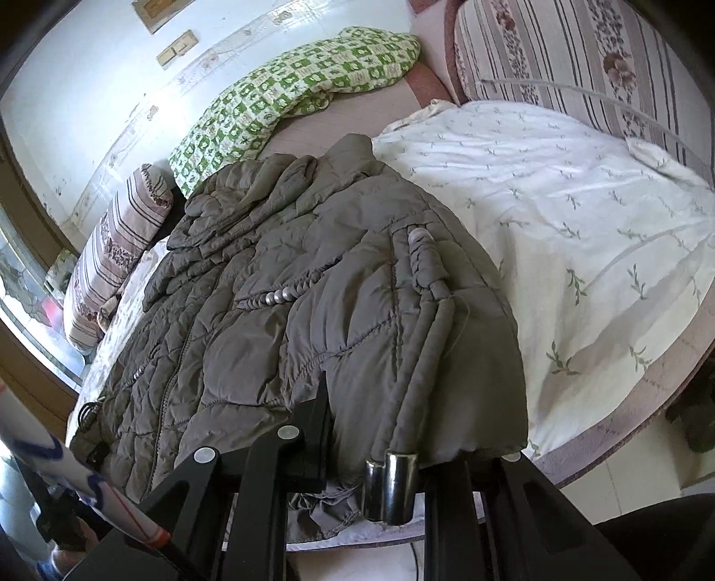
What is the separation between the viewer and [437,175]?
304mm

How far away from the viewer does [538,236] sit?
0.526ft

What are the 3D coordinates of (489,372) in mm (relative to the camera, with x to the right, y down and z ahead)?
(43, 21, 78)

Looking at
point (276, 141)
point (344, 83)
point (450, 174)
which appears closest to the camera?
point (450, 174)

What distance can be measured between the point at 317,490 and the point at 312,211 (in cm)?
33.4

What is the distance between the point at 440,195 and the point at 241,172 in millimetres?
380

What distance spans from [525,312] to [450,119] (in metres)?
0.523

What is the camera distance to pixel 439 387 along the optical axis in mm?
76

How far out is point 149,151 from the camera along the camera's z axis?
29.40 inches

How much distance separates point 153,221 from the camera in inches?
27.85

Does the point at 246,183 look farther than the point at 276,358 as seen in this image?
Yes

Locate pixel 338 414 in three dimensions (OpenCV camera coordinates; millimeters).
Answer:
(-5, 35, 87)

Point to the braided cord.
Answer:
(429, 322)

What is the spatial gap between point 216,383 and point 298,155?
64.5 centimetres

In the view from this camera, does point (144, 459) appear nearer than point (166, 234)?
Yes

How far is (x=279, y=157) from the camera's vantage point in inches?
16.46

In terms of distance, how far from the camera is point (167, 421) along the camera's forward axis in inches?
6.65

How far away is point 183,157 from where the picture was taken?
0.592m
